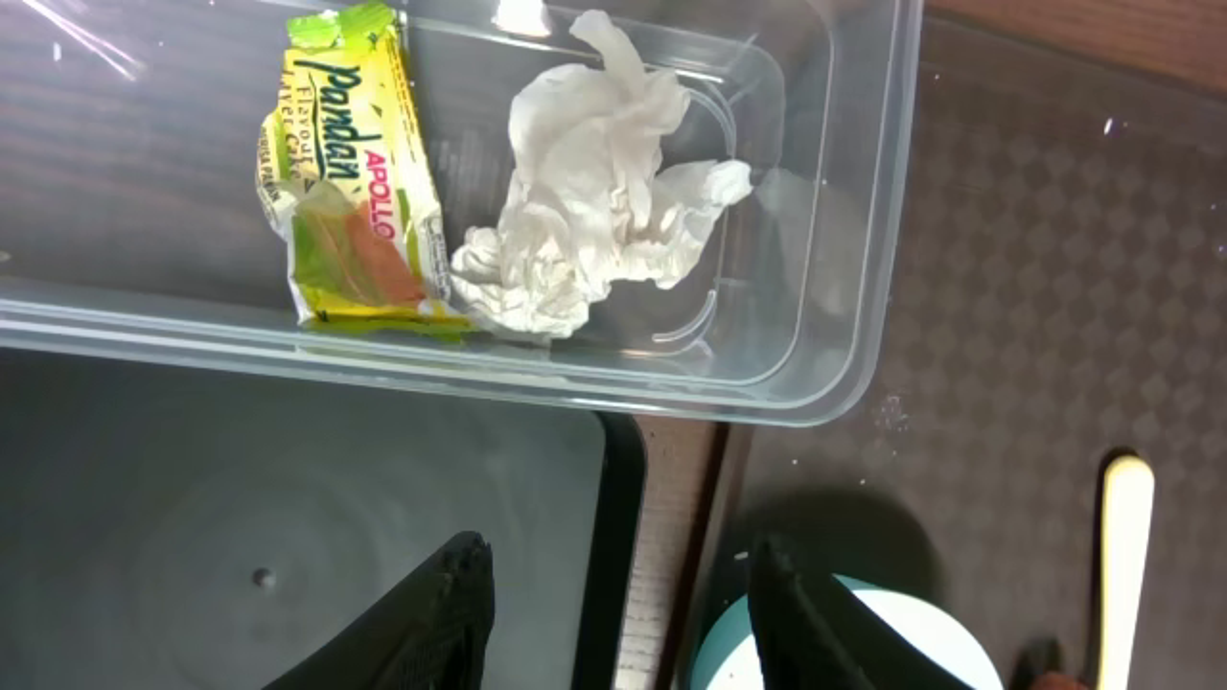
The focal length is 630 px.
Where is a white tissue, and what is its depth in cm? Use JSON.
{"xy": [606, 221], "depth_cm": 20.1}
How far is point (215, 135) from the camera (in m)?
0.234
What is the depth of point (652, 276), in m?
0.217
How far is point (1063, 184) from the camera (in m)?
0.271
